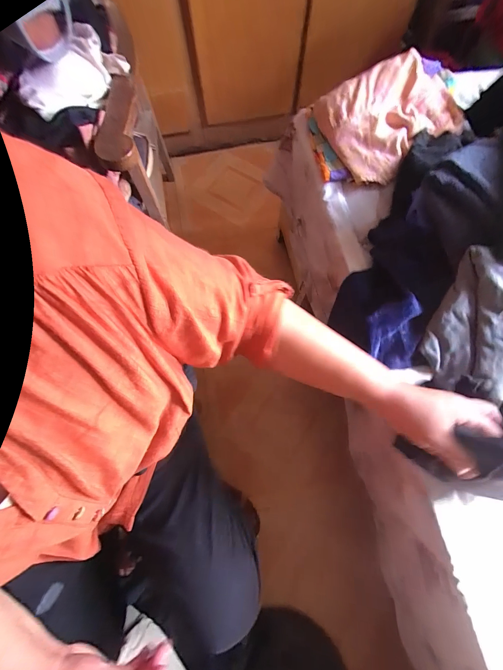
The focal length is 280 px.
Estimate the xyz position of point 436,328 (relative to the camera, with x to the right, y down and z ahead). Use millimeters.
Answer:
(313, -10, 465)

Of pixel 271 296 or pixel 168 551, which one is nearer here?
pixel 271 296

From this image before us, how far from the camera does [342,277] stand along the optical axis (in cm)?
58.1

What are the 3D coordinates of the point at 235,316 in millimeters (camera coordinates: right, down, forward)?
(-19, -20, 312)

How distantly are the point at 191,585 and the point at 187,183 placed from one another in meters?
1.186

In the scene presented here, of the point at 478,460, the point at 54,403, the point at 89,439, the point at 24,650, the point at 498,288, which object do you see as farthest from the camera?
the point at 498,288

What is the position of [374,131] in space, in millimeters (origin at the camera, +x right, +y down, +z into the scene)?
(251, -416, 563)

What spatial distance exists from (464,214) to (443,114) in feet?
1.077

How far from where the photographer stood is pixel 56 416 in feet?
0.690

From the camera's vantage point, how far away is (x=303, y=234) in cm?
75.8

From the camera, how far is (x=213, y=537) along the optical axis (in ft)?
1.369

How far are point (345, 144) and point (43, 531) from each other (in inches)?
30.10

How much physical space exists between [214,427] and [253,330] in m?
0.748

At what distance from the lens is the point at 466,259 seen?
0.442 metres

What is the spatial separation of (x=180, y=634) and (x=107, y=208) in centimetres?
90.2

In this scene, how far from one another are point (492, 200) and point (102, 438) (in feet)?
2.035

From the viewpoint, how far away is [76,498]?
285mm

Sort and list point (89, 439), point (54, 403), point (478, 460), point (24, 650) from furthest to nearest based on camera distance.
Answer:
point (24, 650), point (478, 460), point (89, 439), point (54, 403)

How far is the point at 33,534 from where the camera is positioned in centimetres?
25.2

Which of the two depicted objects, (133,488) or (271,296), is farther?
(133,488)

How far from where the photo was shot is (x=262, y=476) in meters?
0.899

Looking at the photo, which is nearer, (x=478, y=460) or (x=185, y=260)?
(x=185, y=260)

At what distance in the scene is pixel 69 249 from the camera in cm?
15.5
